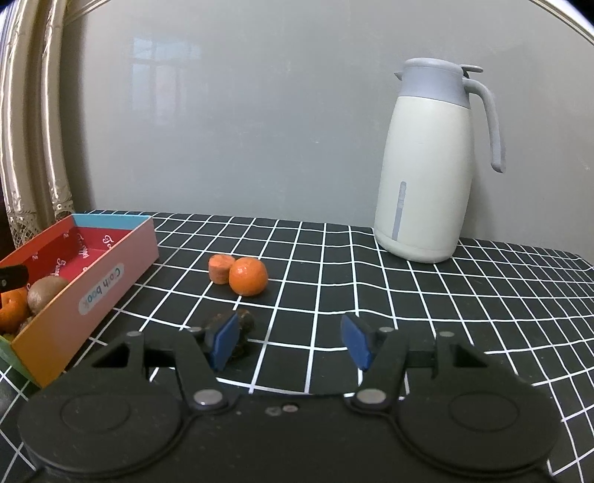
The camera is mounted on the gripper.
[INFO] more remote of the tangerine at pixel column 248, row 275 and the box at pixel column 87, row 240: The box
